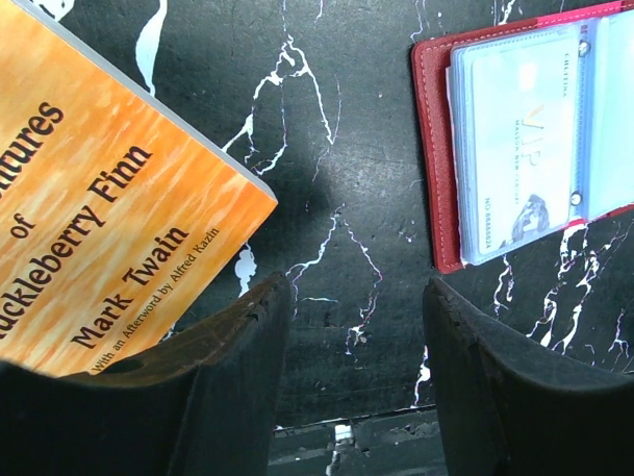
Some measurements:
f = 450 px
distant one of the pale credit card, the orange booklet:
the pale credit card
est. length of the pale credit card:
9 centimeters
